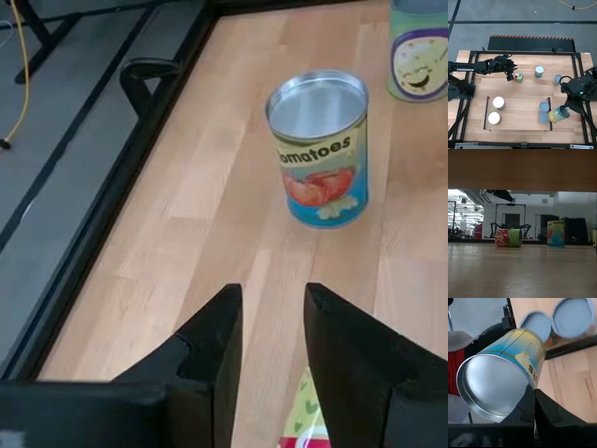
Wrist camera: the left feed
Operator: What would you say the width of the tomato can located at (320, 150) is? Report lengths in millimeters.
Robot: 63 millimeters.
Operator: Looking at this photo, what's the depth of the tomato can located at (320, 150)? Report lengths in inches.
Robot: 10.1 inches.
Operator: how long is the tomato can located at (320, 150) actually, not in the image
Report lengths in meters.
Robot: 0.118 meters.
